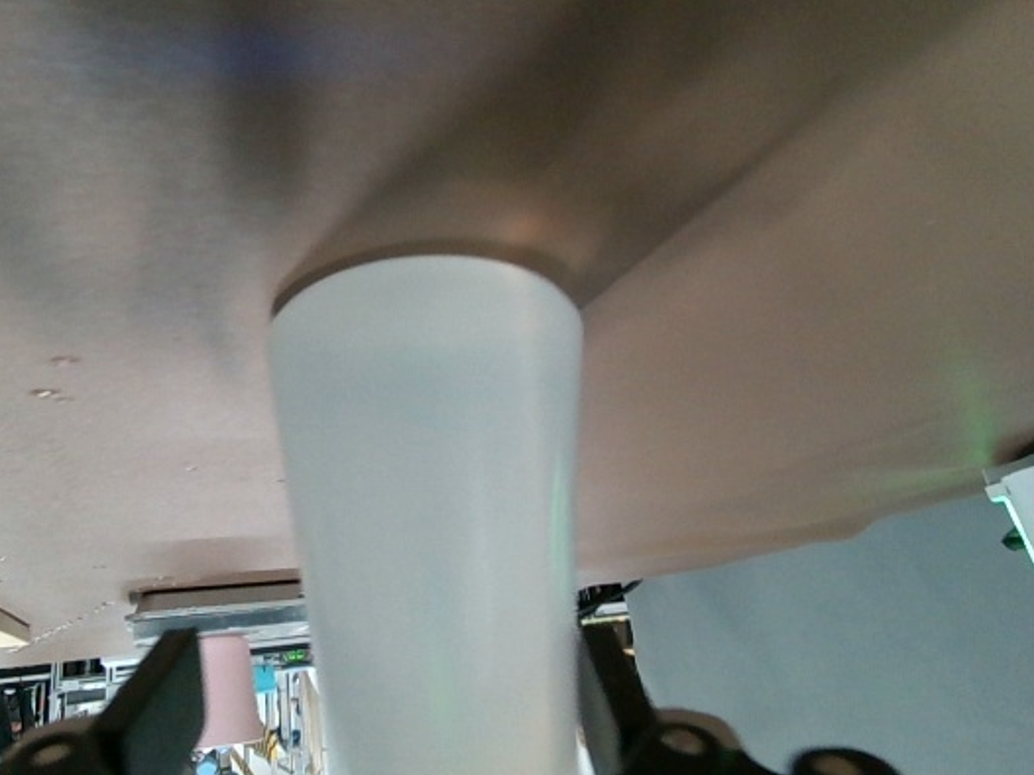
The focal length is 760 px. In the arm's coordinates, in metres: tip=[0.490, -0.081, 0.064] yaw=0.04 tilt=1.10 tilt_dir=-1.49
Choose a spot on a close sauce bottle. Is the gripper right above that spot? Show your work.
Close sauce bottle: at (431, 543)
Going straight down, the gripper lands at: (369, 349)
Offset right in the image ≈ 0.011 m
Offset up in the image ≈ 0.039 m (measured in the arm's xy plane; from this camera angle, the point appears below the landing spot)
Image right, in the arm's axes = (cos(yaw), sin(yaw)) = (cos(0.04), sin(0.04)) = (0.999, 0.040)
Image up, in the arm's axes = (-sin(yaw), cos(yaw)) = (-0.040, 0.999)
Move = offset right * image right + offset up * image up = 0.011 * (0.999, 0.040) + 0.039 * (-0.040, 0.999) = (0.009, 0.039) m
Target = tip + move = (0.490, -0.081) + (0.009, 0.039) = (0.499, -0.042) m
Distance to move = sqrt(0.009^2 + 0.039^2) = 0.040 m
Lined up (within 0.02 m)? 0.040 >= 0.02, so no
